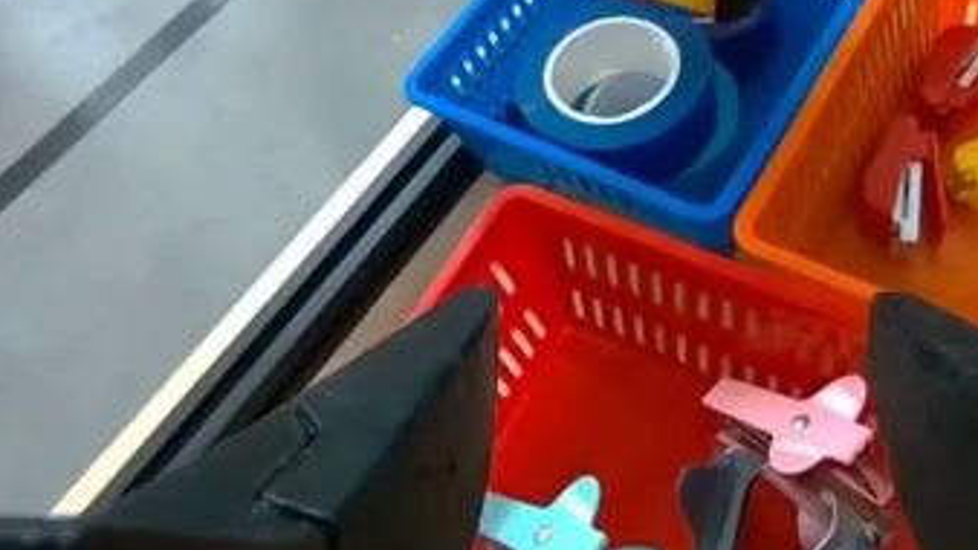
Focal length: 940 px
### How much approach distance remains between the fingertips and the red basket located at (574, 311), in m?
About 0.160 meters along the axis.

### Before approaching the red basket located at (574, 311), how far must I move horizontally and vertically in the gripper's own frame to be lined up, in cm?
Shift 2.0 centimeters to the left and 7.8 centimeters down.

